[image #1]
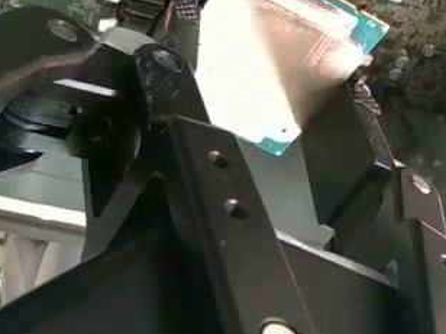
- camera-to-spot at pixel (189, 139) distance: 8.7 cm
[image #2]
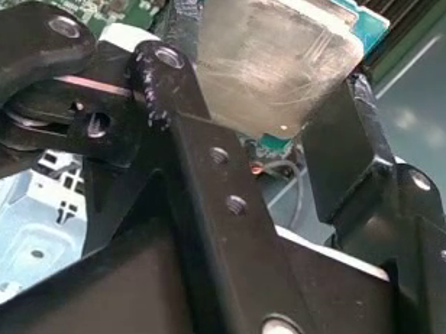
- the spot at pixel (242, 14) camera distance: 13.5 cm
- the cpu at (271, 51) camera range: 14.1 cm
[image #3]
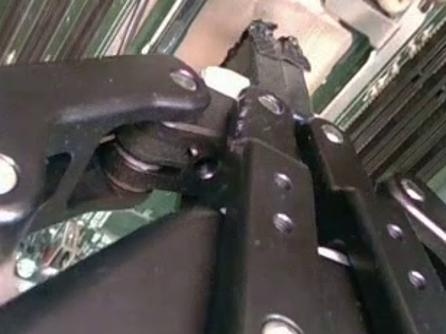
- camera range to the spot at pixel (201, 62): 17.2 cm
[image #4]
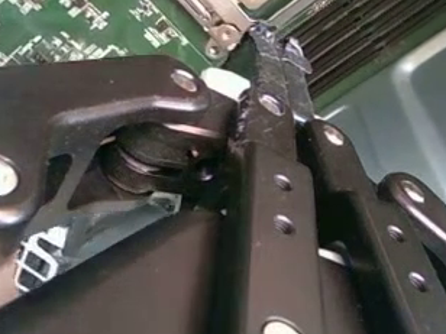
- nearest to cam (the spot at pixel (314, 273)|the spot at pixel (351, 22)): The spot at pixel (314, 273)
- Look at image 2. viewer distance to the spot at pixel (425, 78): 27.8 cm
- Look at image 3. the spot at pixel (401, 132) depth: 19.4 cm
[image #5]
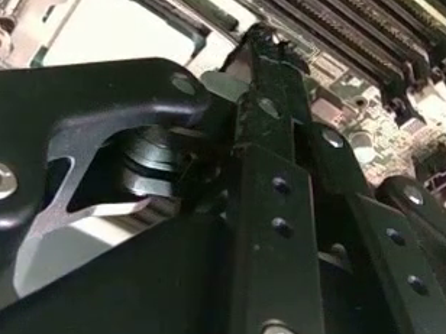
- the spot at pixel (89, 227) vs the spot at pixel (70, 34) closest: The spot at pixel (70, 34)
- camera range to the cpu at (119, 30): 17.9 cm
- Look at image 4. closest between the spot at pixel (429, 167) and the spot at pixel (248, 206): The spot at pixel (248, 206)
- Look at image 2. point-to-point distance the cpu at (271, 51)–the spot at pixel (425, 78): 16.3 cm
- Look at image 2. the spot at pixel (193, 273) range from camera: 7.2 cm
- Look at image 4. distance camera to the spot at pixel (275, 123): 11.8 cm
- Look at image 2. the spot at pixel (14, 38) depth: 9.2 cm
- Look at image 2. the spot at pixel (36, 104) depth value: 9.9 cm
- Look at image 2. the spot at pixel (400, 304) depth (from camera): 8.8 cm
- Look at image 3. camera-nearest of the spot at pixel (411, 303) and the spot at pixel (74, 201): The spot at pixel (411, 303)
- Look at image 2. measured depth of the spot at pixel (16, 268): 28.9 cm
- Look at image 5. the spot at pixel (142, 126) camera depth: 10.4 cm
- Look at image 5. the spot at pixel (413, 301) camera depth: 8.0 cm
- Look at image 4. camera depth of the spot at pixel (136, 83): 10.2 cm
